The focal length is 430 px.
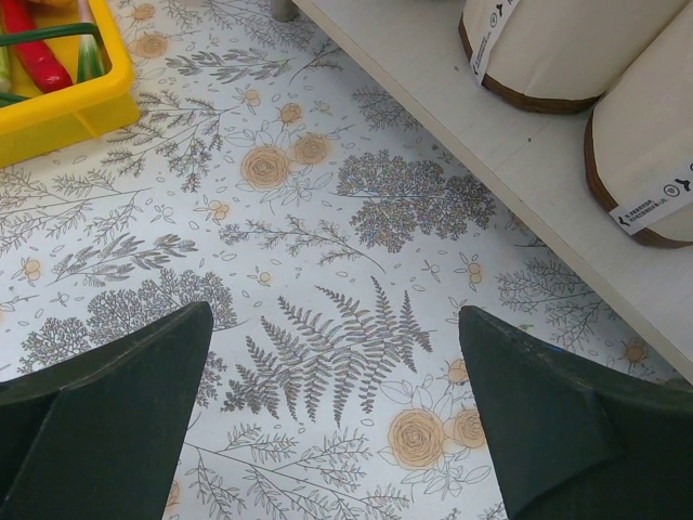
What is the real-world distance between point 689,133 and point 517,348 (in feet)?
0.610

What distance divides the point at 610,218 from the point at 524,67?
0.114 meters

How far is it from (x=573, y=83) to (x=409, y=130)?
13.2 cm

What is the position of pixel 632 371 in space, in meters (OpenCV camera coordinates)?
(0.223, 0.081, 0.317)

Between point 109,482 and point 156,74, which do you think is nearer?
point 109,482

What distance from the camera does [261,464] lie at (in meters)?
0.287

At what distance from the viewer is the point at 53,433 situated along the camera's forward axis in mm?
69

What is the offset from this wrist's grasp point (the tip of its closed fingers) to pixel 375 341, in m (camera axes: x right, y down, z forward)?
(0.029, 0.039, 0.165)

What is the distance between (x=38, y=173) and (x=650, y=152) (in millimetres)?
426

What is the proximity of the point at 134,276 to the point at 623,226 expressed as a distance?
34.3cm

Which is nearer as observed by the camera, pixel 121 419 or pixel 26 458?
pixel 26 458

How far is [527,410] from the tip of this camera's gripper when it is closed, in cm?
7.1

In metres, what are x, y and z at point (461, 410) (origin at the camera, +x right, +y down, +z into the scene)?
(0.089, 0.105, 0.304)

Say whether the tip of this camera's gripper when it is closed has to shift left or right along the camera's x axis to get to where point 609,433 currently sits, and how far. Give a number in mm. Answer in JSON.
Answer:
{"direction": "right", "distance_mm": 45}

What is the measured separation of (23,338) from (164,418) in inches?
10.32

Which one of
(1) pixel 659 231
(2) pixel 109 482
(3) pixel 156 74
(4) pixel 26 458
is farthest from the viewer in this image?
(3) pixel 156 74

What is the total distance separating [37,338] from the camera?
30.2cm

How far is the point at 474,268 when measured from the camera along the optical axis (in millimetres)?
334

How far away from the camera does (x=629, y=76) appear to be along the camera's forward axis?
247 mm

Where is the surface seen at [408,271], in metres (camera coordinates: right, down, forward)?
(0.055, 0.006, 0.331)

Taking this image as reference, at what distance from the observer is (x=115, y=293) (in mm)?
314

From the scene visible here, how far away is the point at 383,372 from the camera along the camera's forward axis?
308mm

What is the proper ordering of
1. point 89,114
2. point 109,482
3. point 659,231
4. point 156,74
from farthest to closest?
point 156,74, point 89,114, point 659,231, point 109,482

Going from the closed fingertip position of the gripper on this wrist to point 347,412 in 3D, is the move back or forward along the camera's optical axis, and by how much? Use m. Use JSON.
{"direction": "forward", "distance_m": 0.150}

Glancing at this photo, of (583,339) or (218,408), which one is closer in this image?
(218,408)

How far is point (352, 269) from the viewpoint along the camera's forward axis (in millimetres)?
329

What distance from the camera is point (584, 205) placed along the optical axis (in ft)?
0.925
